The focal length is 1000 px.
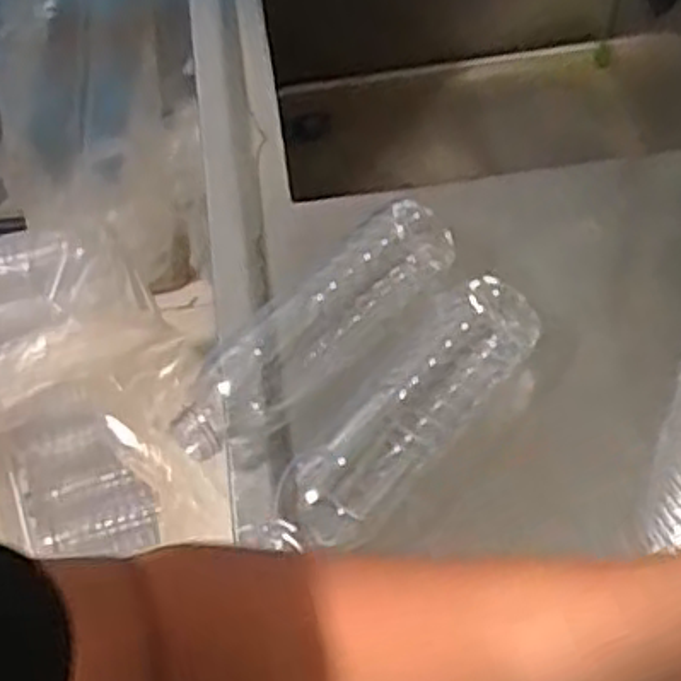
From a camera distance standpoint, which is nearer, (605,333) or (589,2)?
(605,333)

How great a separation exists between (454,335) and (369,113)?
30.67 inches

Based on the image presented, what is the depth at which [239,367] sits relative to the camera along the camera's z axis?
563mm

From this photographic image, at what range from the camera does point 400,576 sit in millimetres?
299

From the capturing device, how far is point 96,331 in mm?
1046

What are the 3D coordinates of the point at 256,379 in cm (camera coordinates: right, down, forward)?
(-4.8, 2.2, 56.9)

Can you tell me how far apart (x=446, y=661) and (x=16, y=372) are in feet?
2.785

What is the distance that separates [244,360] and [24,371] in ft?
1.807

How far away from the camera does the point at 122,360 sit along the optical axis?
1050mm

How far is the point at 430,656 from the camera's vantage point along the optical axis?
28.6cm

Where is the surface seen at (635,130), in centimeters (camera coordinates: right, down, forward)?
(37.5, -26.7, 128.3)

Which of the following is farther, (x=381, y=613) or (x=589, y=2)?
(x=589, y=2)

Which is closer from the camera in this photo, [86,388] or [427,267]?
[427,267]

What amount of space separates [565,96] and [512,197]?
2.020 ft

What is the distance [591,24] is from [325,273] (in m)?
0.919

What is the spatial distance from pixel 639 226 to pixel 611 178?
4.8 cm

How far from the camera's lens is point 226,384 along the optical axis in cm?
56.0

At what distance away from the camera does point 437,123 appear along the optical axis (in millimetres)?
1310

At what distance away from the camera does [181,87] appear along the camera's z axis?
1.499 metres

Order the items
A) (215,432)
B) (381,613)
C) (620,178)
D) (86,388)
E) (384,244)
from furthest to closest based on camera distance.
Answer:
1. (86,388)
2. (620,178)
3. (384,244)
4. (215,432)
5. (381,613)

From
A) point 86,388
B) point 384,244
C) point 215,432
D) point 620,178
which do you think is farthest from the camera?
point 86,388

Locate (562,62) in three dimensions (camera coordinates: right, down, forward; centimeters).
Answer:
(27.7, -34.7, 125.5)

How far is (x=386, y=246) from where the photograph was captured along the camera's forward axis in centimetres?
61.5
